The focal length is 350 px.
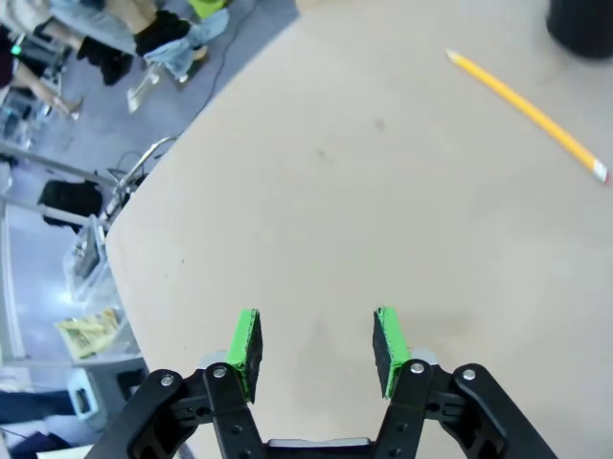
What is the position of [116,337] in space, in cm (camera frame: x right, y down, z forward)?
(-101.9, 56.1, 162.8)

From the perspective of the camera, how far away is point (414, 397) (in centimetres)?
8.8

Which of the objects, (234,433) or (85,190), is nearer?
(234,433)

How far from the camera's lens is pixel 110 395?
1205mm

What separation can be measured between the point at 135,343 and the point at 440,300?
1.918 meters

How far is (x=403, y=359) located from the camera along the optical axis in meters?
0.110

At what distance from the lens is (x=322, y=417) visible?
265 mm

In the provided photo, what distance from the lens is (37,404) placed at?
3.653 feet

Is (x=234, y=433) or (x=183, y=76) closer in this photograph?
(x=234, y=433)

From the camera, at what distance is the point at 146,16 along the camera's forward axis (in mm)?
1492

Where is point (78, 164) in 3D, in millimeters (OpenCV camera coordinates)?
(-1914, -575, 2456)

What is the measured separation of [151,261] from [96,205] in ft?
6.611

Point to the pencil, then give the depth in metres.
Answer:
[530, 110], 0.223 metres

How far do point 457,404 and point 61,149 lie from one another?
12.055 ft

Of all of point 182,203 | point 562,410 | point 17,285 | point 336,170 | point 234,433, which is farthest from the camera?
point 17,285

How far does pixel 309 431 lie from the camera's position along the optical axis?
10.54 inches

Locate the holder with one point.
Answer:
(583, 23)

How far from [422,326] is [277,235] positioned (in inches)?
5.91

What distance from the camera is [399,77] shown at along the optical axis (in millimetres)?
286
